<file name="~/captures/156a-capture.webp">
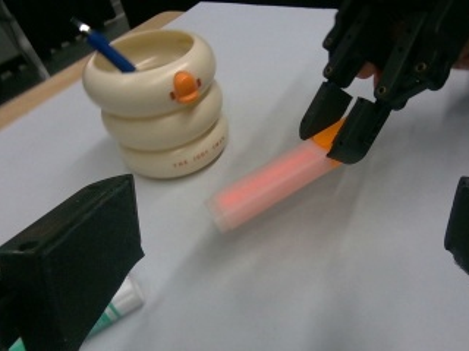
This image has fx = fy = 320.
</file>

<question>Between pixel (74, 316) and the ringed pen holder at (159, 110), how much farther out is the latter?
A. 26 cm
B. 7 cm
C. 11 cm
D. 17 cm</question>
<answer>D</answer>
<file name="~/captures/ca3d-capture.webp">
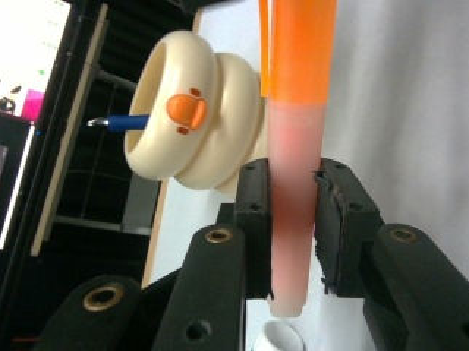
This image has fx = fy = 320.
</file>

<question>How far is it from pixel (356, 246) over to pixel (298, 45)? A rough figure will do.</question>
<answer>5 cm</answer>
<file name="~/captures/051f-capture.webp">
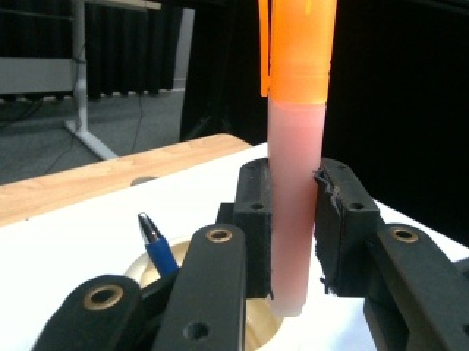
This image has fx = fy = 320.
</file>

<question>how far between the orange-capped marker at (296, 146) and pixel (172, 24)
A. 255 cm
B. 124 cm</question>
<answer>A</answer>
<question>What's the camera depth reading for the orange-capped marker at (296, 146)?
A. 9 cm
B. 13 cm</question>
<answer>A</answer>
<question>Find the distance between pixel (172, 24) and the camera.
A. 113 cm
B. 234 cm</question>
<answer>B</answer>
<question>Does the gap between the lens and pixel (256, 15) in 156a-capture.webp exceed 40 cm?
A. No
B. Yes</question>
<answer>B</answer>
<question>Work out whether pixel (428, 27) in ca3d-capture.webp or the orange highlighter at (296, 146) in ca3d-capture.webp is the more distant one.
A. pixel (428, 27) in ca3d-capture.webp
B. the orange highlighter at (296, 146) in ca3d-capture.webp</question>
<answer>A</answer>
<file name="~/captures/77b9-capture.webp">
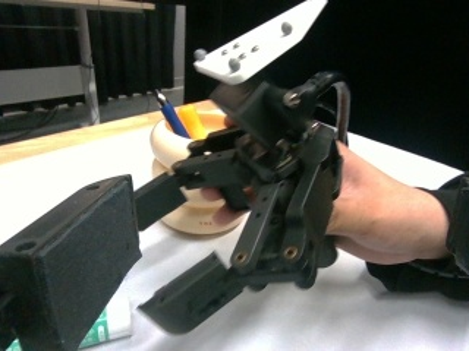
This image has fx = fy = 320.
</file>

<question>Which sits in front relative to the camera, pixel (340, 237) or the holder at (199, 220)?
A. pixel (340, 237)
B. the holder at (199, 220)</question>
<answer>A</answer>
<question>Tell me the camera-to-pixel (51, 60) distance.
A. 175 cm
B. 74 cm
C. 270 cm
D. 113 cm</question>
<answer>A</answer>
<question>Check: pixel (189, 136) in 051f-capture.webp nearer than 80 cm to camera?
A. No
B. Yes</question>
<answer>A</answer>
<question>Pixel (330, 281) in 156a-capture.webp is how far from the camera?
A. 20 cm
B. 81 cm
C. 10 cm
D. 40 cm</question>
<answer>A</answer>
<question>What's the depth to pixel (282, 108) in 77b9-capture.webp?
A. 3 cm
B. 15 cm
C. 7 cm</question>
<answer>B</answer>
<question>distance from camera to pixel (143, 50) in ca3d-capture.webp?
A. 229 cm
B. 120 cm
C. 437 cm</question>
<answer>A</answer>
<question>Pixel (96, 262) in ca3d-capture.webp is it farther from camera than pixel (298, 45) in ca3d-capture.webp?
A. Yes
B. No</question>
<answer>A</answer>
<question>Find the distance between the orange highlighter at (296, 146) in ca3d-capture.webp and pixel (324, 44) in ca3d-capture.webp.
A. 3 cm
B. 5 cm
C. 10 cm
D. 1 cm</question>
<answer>A</answer>
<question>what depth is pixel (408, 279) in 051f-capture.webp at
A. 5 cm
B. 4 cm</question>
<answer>A</answer>
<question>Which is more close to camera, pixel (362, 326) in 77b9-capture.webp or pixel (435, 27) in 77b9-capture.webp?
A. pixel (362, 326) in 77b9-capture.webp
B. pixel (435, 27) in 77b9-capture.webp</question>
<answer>A</answer>
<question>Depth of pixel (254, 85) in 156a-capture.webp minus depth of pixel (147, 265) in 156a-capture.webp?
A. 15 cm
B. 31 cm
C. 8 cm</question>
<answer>A</answer>
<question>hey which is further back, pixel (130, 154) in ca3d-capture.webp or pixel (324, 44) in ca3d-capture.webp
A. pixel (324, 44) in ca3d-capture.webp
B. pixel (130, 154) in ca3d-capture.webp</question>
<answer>B</answer>
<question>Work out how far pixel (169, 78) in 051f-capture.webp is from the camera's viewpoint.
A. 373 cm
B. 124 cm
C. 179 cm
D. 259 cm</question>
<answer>D</answer>
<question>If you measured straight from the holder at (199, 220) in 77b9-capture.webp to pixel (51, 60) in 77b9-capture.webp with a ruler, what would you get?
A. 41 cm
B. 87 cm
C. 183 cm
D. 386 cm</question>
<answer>C</answer>
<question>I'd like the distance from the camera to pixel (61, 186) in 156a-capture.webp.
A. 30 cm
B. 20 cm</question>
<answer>A</answer>
